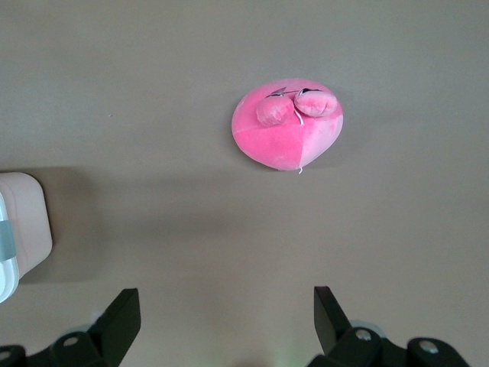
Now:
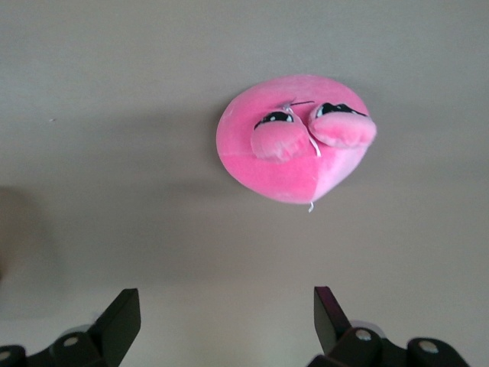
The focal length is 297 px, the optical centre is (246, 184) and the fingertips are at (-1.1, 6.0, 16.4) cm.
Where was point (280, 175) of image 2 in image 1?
[276, 140]
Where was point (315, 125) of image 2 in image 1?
[298, 99]
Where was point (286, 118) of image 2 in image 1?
[279, 95]
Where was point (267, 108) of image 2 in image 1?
[268, 95]
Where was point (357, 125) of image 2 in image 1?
[323, 96]
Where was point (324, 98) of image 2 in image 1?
[305, 87]
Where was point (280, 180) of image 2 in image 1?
[277, 144]
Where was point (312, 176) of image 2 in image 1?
[299, 139]
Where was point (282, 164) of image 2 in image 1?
[277, 130]
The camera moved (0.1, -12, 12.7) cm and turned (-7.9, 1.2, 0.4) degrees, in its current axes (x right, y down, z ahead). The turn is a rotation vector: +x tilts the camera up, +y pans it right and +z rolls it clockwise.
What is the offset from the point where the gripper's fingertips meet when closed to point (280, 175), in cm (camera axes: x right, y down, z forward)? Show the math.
Same point in image 1: (276, 140)
Lens distortion: small
Without the rotation = (276, 140) rotated by (7.9, -1.2, -0.4) degrees = (270, 97)
Parallax in y = 97 - 175 = -78 px
Pixels from centre = 97 - 184 = -87 px
Depth = (focal length × move down - pixels from centre × move ahead) / parallax = (297 × (-12) - (-87) × 12.7) / (-78) = (-3564 - (-1104.9)) / (-78) = -2459.1 / (-78) = 31.5 cm
Right of the camera = (x - centre x) × depth / focal length = (280 - 246) × 31.5 / 297 = 3.6 cm
Down from the camera = (y - centre y) × depth / focal length = (175 - 184) × 31.5 / 297 = -1.0 cm
Offset = (right, down, depth) - fingertips = (3.6, -1.0, 31.5) - (-1.1, 6.0, 16.4) = (4.7, -7.0, 15.1) cm
Would the fingertips close on that exact spot? no
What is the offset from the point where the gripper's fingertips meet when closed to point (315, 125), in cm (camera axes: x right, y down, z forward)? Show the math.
Same point in image 1: (298, 99)
Lens distortion: small
Without the rotation = (298, 99) rotated by (7.9, -1.2, -0.4) degrees = (293, 53)
Parallax in y = 53 - 125 = -72 px
Pixels from centre = 53 - 184 = -131 px
Depth = (focal length × move down - pixels from centre × move ahead) / parallax = (297 × (-12) - (-131) × 12.7) / (-72) = (-3564 - (-1663.7)) / (-72) = -1900.3 / (-72) = 26.4 cm
Right of the camera = (x - centre x) × depth / focal length = (315 - 246) × 26.4 / 297 = 6.1 cm
Down from the camera = (y - centre y) × depth / focal length = (125 - 184) × 26.4 / 297 = -5.2 cm
Offset = (right, down, depth) - fingertips = (6.1, -5.2, 26.4) - (-1.1, 6.0, 16.4) = (7.2, -11.2, 10.0) cm
Would the fingertips close on that exact spot? no
